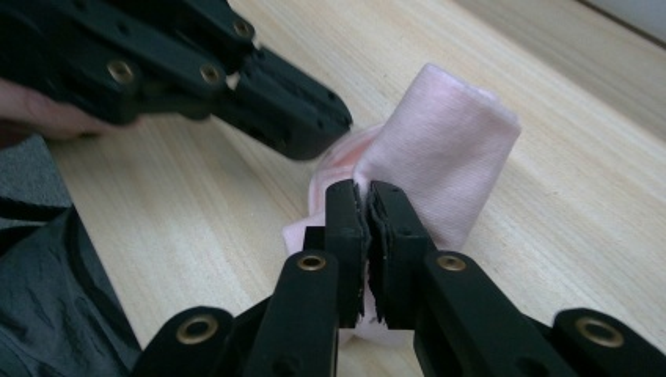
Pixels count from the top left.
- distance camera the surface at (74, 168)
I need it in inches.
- 6.5 in.
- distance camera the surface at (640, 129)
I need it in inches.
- 5.6 in.
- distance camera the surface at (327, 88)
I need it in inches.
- 4.6 in.
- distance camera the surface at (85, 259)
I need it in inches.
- 7.8 in.
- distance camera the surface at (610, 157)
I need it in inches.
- 5.5 in.
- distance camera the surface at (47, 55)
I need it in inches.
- 3.2 in.
